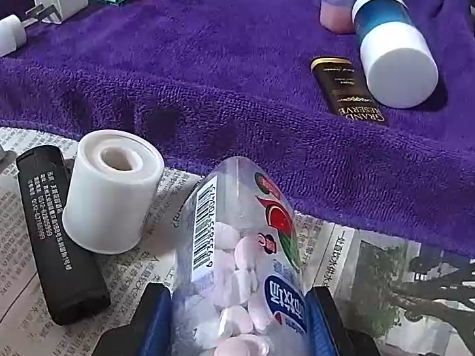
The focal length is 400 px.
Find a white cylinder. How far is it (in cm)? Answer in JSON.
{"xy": [112, 200], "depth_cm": 11.6}
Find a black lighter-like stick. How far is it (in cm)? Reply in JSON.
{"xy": [59, 235], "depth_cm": 12.7}
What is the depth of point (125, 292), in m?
0.126
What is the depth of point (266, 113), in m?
0.129
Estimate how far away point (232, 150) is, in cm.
14.3
